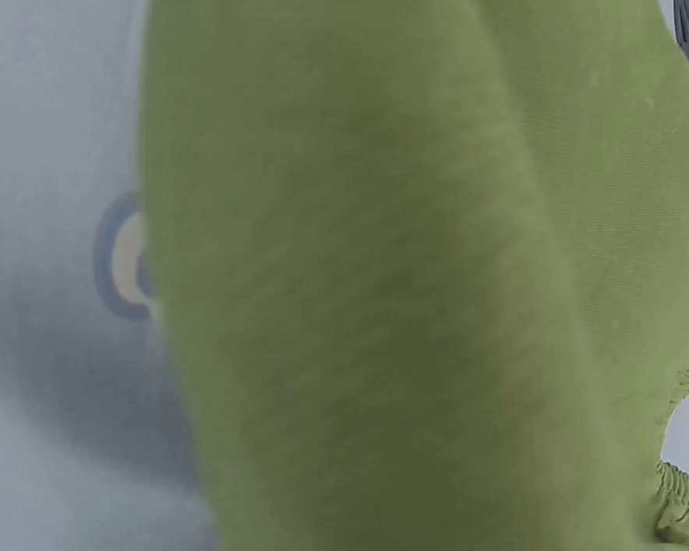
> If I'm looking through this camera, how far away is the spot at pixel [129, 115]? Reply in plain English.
From where the picture was taken, the spot at pixel [129, 115] is about 6.4 cm away.
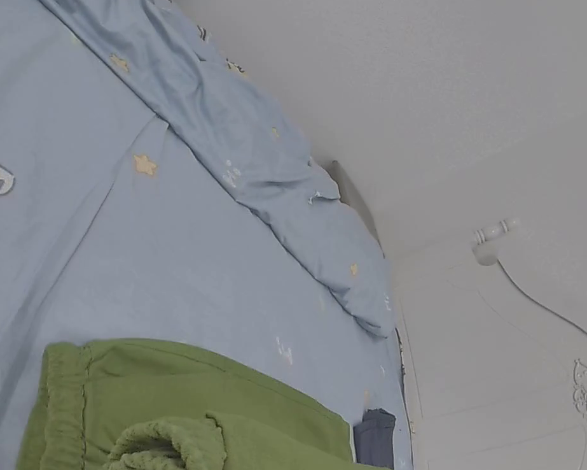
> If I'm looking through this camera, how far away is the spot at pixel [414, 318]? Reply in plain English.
From where the picture was taken, the spot at pixel [414, 318] is about 121.0 cm away.
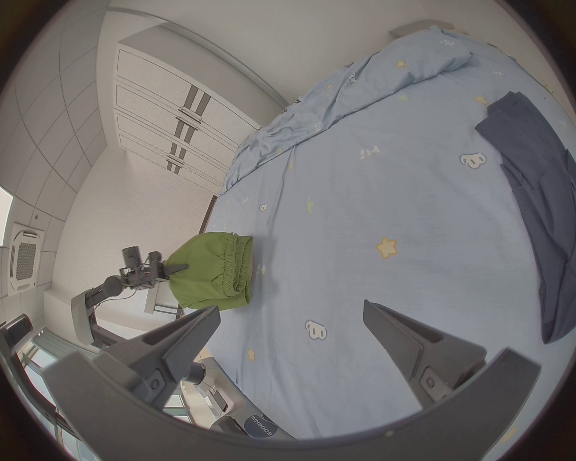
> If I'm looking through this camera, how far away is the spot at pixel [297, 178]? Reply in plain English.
From where the picture was taken, the spot at pixel [297, 178] is about 49.8 cm away.
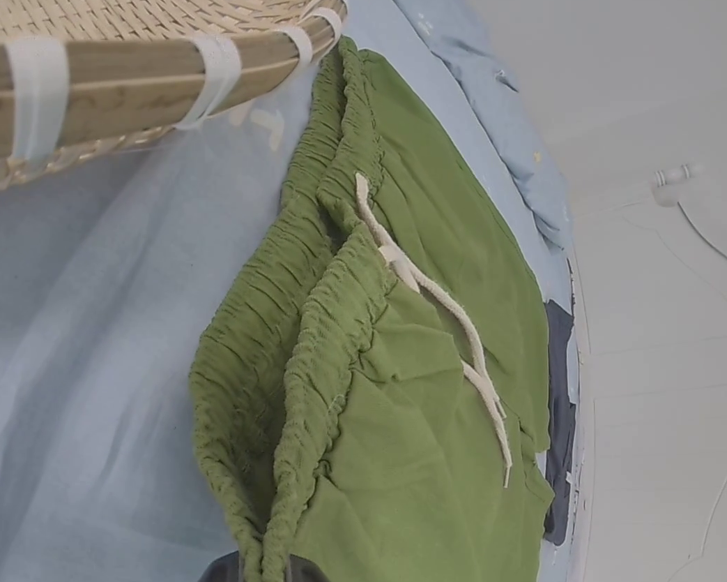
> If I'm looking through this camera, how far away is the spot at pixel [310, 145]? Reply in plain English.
From where the picture was taken, the spot at pixel [310, 145] is about 18.7 cm away.
